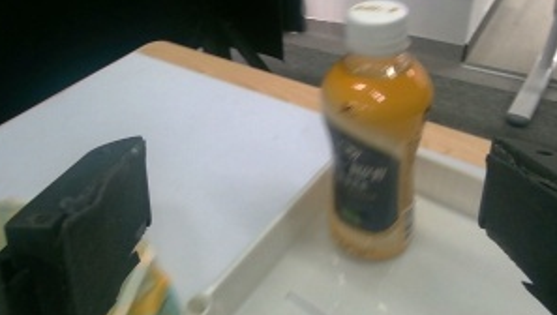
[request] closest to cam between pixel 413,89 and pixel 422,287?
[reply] pixel 413,89
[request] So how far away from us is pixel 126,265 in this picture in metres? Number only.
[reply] 0.082
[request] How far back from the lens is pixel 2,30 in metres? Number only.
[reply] 1.089
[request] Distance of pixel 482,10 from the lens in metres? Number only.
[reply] 1.646
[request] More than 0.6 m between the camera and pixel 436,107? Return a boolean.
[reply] True
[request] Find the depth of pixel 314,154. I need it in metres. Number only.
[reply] 0.373
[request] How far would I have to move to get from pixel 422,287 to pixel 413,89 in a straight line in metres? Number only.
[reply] 0.136
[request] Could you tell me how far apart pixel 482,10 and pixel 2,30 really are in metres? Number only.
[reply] 1.714
